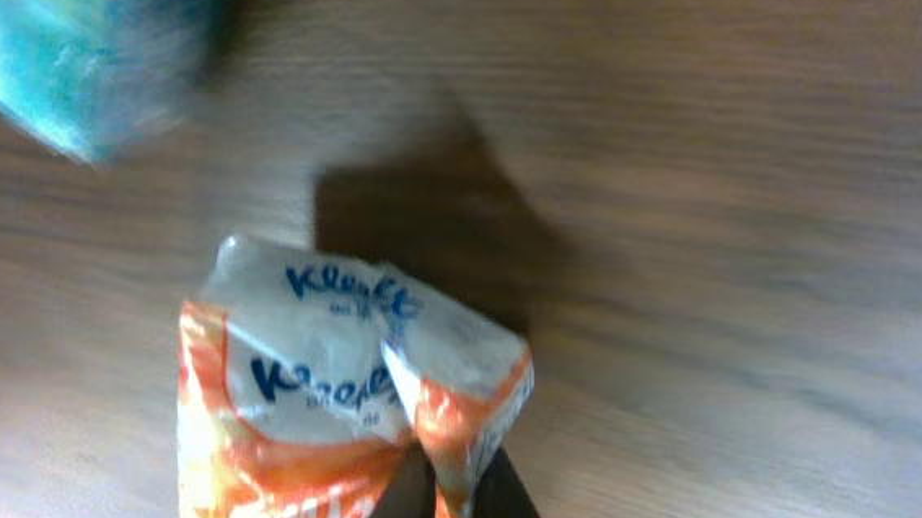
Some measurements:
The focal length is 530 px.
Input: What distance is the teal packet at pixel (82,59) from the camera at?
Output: Seen from the camera, the teal packet at pixel (82,59) lies at a depth of 61 millimetres.
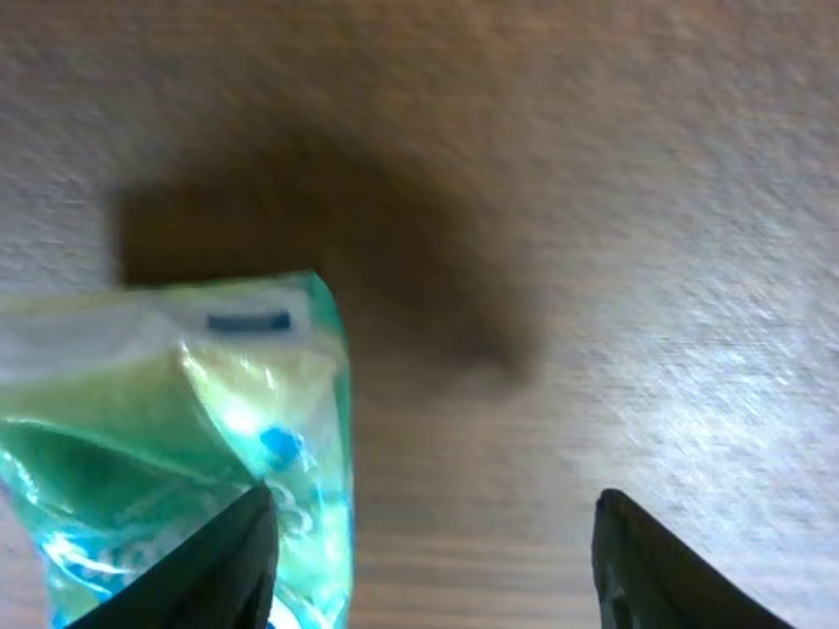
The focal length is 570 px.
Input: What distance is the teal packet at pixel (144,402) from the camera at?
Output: Seen from the camera, the teal packet at pixel (144,402) lies at a depth of 84 millimetres.
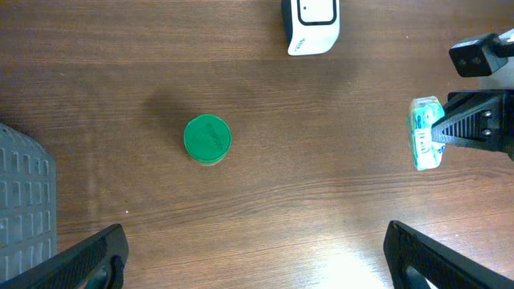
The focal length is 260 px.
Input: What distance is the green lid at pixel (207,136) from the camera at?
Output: Seen from the camera, the green lid at pixel (207,136) lies at a depth of 363 millimetres.
